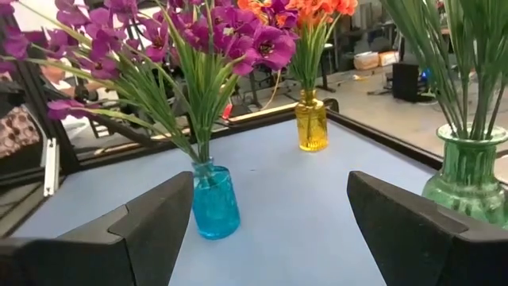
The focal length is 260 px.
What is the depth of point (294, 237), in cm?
33.7
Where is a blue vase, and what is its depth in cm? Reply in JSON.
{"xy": [214, 202], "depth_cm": 34.1}
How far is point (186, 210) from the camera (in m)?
0.097
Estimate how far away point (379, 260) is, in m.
0.087
